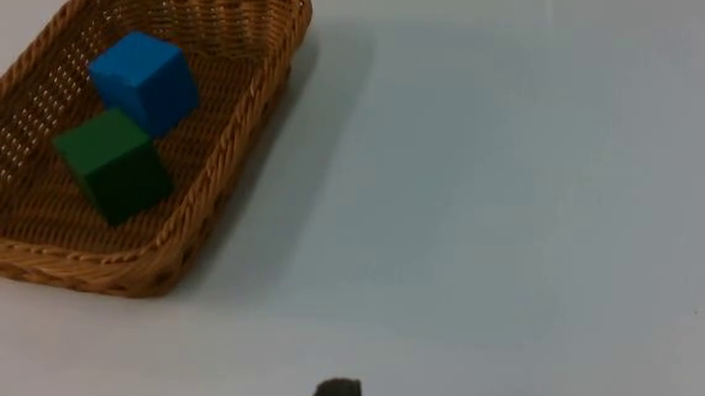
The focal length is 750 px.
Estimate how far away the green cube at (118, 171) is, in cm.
49.0
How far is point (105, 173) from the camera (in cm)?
48.3
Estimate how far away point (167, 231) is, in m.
0.435
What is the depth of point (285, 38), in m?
0.552
